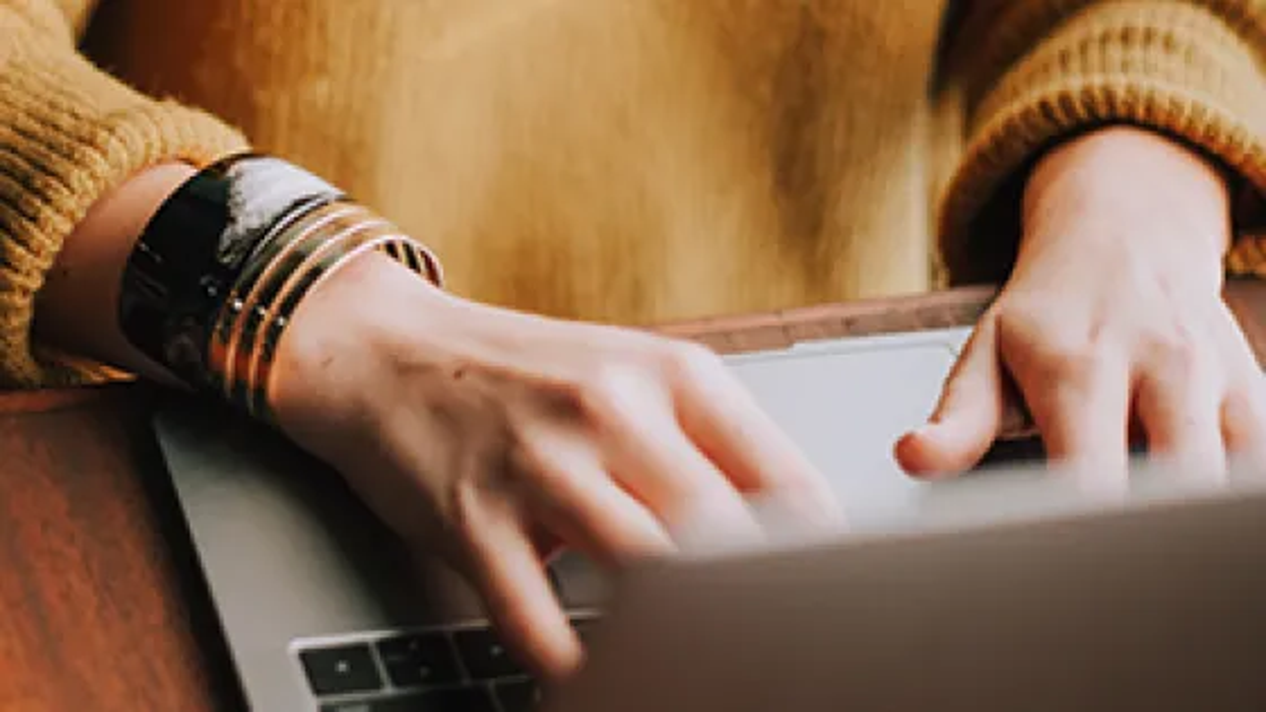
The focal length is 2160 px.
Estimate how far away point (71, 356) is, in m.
0.57
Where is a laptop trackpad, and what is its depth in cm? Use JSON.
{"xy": [855, 407], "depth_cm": 53.4}
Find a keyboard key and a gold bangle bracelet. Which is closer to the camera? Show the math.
Keyboard key: pixel (419, 661), depth ~ 44.5 cm
Gold bangle bracelet: pixel (288, 290), depth ~ 51.4 cm
Depths: 44.5 < 51.4
Closer to the camera: keyboard key
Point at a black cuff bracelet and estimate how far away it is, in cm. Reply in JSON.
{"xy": [206, 254], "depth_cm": 51.6}
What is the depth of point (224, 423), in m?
0.52
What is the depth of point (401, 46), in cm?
68.4
